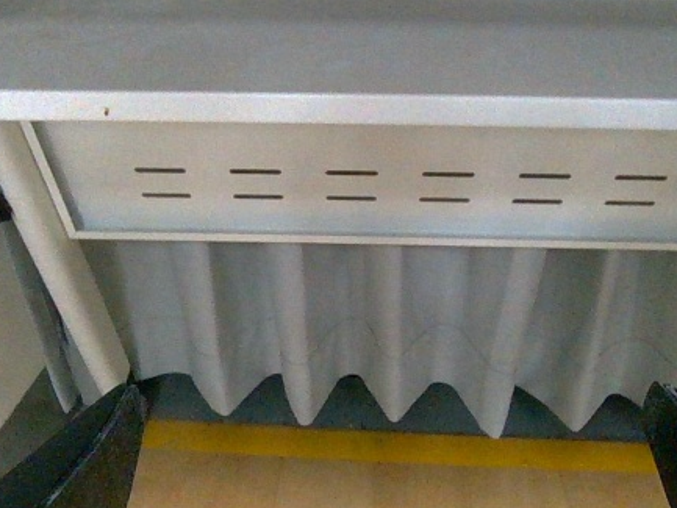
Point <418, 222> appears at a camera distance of 612 mm.
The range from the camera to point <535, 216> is 597 mm.
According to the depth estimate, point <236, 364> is 768 mm from the camera.
